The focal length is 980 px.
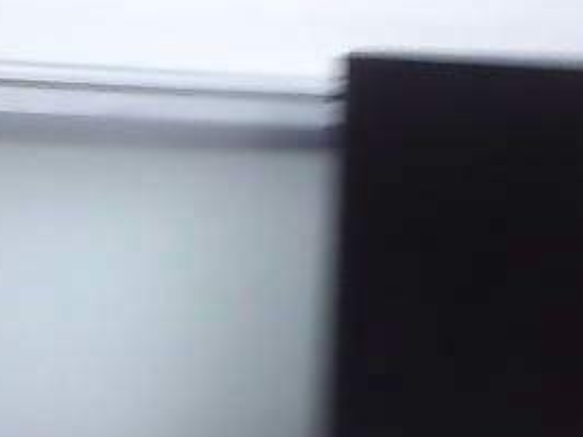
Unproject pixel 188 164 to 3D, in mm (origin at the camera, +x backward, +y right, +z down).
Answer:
(-658, -69, -36)

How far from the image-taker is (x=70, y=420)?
0.659m

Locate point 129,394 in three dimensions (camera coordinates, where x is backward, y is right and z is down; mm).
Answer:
(-667, -109, 118)

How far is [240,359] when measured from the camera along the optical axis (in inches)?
26.97

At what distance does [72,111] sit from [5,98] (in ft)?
0.136

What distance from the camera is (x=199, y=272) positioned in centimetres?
67.0

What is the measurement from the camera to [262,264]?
68.0 cm

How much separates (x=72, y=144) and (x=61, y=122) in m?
0.016

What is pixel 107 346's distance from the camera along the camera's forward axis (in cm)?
65.9

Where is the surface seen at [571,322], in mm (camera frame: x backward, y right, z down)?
(-606, 170, 63)

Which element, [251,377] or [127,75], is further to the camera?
[251,377]

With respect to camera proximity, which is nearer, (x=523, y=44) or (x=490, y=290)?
(x=490, y=290)

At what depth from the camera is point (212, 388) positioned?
2.239 feet

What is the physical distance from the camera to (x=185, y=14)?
0.630 m

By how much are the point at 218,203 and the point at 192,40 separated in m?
0.111

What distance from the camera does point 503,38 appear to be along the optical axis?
2.283 feet

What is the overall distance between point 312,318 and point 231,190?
0.109 meters

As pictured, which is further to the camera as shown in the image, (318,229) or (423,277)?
(318,229)

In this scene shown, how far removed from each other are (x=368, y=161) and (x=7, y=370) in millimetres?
276

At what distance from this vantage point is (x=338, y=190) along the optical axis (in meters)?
0.560

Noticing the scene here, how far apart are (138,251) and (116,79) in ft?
0.384
